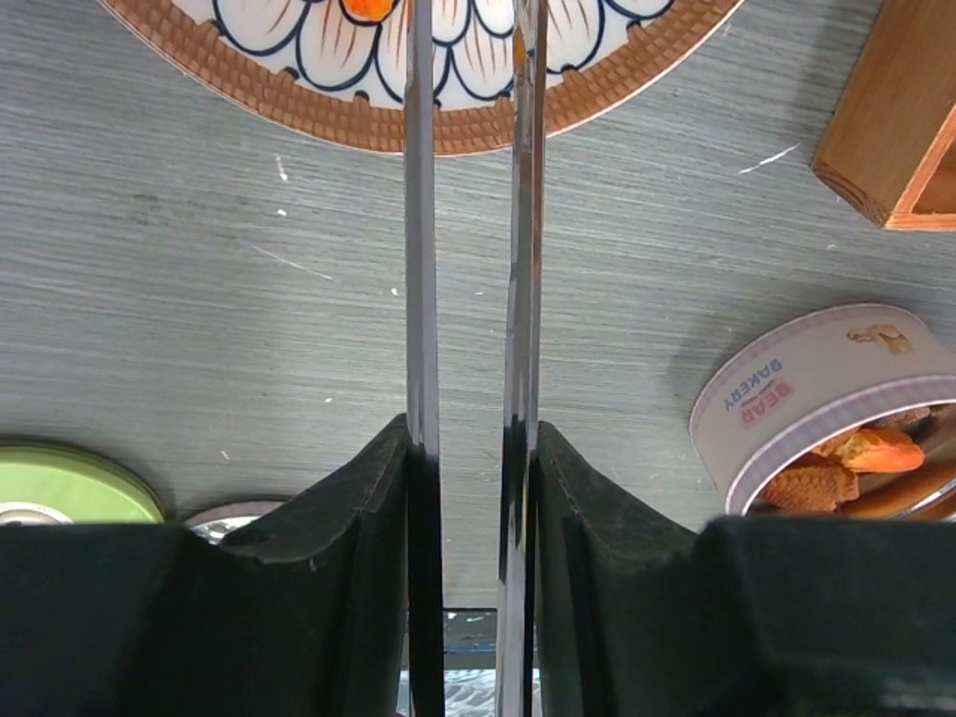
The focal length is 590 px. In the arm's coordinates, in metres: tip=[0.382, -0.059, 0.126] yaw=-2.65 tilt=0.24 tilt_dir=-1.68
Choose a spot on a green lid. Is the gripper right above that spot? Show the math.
Green lid: pixel (51, 484)
Going straight down, the gripper lands at: (436, 228)
Error right in the image ≈ -0.195 m
Error up in the image ≈ -0.125 m
Image right, in the arm's axes = (cos(yaw), sin(yaw)) = (cos(-2.65), sin(-2.65)) = (-0.882, -0.472)
Image up, in the arm's axes = (-sin(yaw), cos(yaw)) = (0.472, -0.882)
Move = error right × image right + error up × image up = -0.195 × (-0.882, -0.472) + (-0.125) × (0.472, -0.882) = (0.113, 0.202) m
Goal = tip + move = (0.382, -0.059) + (0.113, 0.202) = (0.495, 0.143) m
Length of the move = √(0.113² + 0.202²) = 0.231 m
Lined up (within 0.02 m)? 0.231 ≥ 0.02, so no
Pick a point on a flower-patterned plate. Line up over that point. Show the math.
Flower-patterned plate: pixel (317, 66)
Going straight down, the gripper lands at: (436, 228)
Error right in the image ≈ -0.034 m
Error up in the image ≈ 0.067 m
Image right, in the arm's axes = (cos(yaw), sin(yaw)) = (cos(-2.65), sin(-2.65)) = (-0.882, -0.472)
Image up, in the arm's axes = (-sin(yaw), cos(yaw)) = (0.472, -0.882)
Move = error right × image right + error up × image up = -0.034 × (-0.882, -0.472) + 0.067 × (0.472, -0.882) = (0.062, -0.043) m
Goal = tip + move = (0.382, -0.059) + (0.062, -0.043) = (0.444, -0.102) m
Length of the move = √(0.062² + (-0.043)²) = 0.075 m
Lined up already (within 0.02 m)? 0.075 ≥ 0.02, so no
